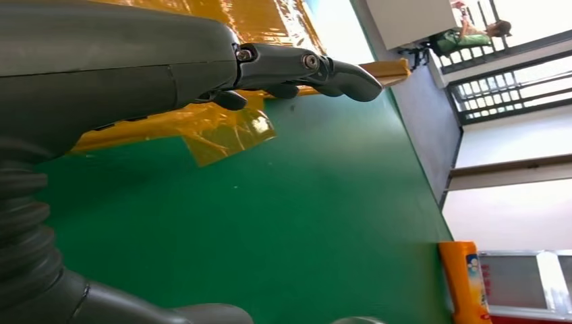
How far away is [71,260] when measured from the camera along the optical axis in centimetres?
20.0
